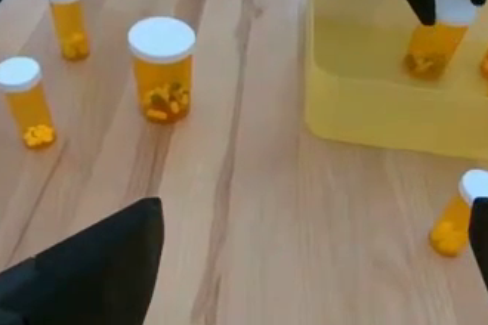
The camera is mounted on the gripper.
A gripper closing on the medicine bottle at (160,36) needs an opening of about 4 cm.
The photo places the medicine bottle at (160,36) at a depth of 32 cm.
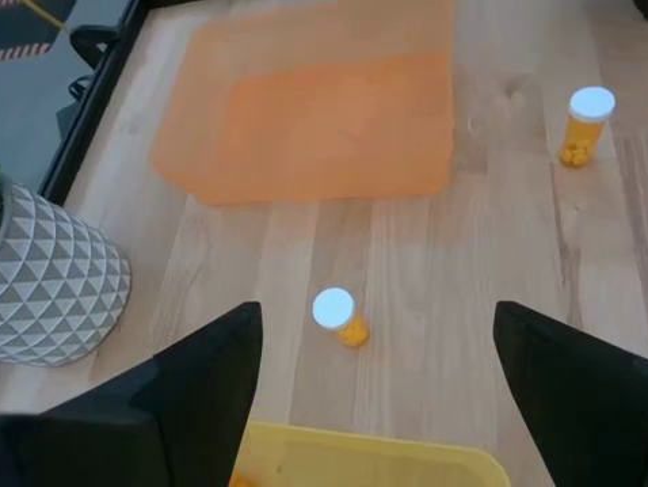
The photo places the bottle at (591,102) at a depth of 29 cm.
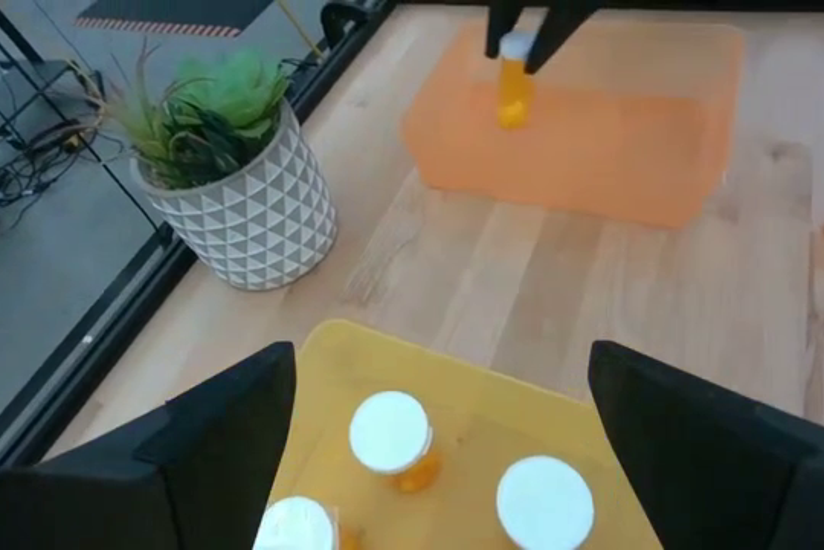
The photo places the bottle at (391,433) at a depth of 27 cm.
